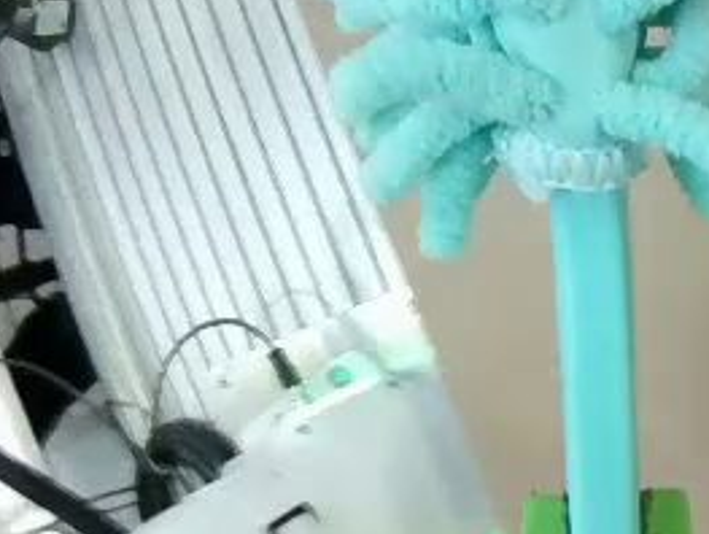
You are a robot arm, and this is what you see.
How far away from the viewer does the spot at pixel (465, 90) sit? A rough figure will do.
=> 10 cm
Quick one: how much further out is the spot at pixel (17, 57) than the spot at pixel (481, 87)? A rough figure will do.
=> 78 cm
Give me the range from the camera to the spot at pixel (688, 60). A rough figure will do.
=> 10 cm
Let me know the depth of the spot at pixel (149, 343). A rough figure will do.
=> 84 cm
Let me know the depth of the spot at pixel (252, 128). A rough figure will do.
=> 70 cm
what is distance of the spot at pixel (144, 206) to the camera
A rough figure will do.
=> 80 cm
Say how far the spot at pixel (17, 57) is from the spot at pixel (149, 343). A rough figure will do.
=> 30 cm
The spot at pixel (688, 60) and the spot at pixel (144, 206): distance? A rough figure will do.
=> 73 cm
